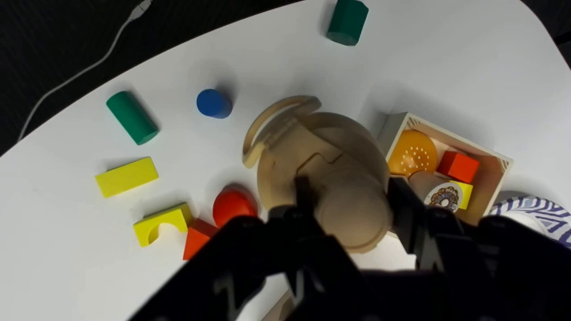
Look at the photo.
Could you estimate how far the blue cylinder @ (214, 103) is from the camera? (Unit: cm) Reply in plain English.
Looks like 36.5 cm.
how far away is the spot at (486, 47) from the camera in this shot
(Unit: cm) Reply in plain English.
I'd say 41.7 cm.
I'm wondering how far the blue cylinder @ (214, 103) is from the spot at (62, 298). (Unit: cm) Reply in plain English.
About 34.8 cm, straight-line.
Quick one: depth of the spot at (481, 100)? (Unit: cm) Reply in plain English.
Approximately 42.3 cm.
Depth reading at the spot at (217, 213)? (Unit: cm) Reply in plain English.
39.7 cm from the camera.
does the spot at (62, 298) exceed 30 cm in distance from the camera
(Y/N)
Y.
